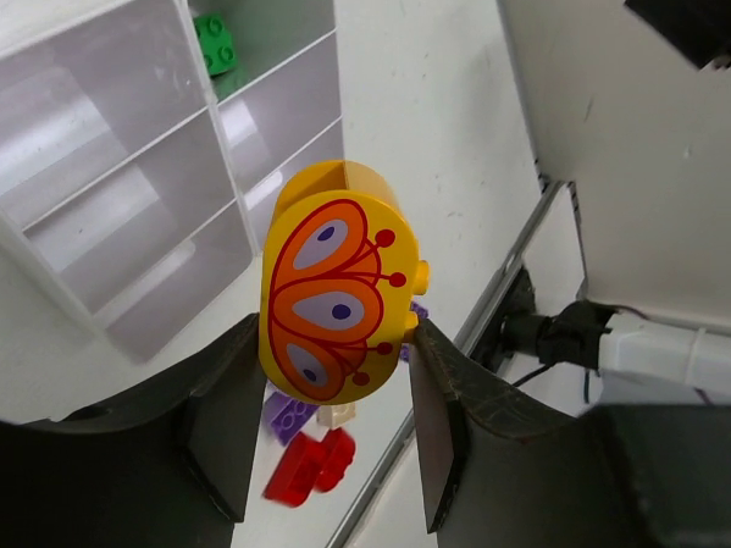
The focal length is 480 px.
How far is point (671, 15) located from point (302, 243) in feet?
1.360

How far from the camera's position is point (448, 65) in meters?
0.542

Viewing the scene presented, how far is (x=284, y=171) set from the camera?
0.957 ft

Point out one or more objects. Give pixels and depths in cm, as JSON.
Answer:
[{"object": "green lego", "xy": [216, 44], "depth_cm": 28.7}, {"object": "containers", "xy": [159, 227], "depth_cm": 31.4}]

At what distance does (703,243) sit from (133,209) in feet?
2.781

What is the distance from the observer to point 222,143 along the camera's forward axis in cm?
22.9

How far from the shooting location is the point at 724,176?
2.284ft

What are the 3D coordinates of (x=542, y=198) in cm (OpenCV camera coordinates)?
(29.9, -12.8, 81.5)

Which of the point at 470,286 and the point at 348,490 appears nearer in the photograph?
the point at 348,490

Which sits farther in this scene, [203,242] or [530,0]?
[530,0]

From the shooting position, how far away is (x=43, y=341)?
0.274 m

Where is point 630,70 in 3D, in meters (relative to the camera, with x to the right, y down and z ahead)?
(0.369, -0.284, 0.668)

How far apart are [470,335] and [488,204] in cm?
17.8

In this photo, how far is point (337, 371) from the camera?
132mm

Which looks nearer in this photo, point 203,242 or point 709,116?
point 203,242

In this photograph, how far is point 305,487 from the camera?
42.2 centimetres

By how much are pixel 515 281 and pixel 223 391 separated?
0.674 meters

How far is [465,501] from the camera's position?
7.3 cm
